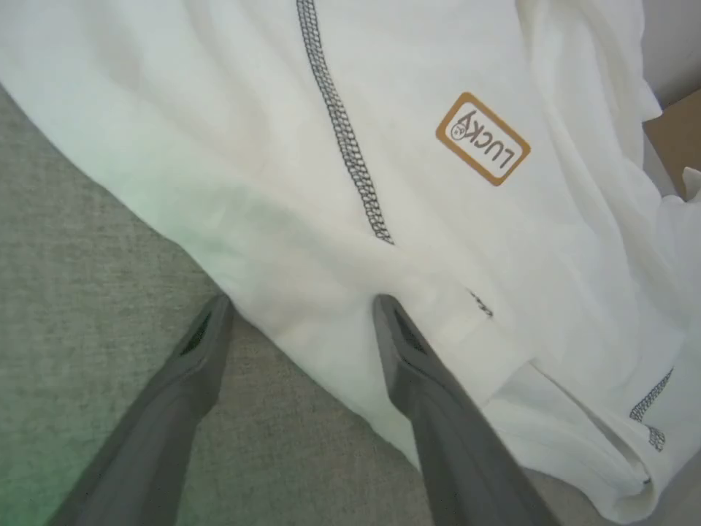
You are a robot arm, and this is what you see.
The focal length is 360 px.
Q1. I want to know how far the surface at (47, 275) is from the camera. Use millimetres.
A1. 77 mm, roughly.

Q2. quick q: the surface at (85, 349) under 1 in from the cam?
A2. No

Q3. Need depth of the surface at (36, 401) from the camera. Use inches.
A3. It's about 2.7 in away.

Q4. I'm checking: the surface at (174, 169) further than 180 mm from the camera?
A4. No

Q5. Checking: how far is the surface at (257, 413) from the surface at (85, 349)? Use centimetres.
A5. I'd say 4.5 cm.

